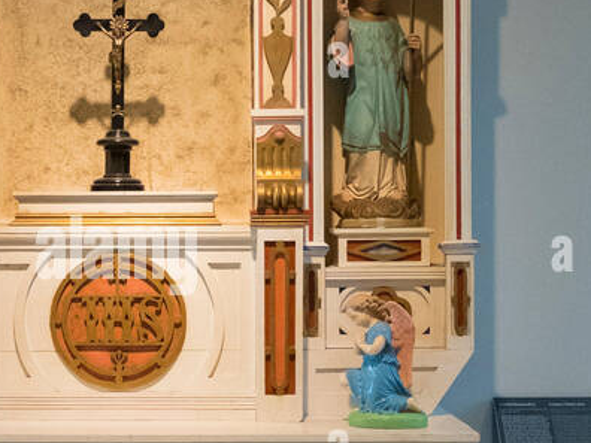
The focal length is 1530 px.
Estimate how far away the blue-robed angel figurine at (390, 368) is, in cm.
321.3
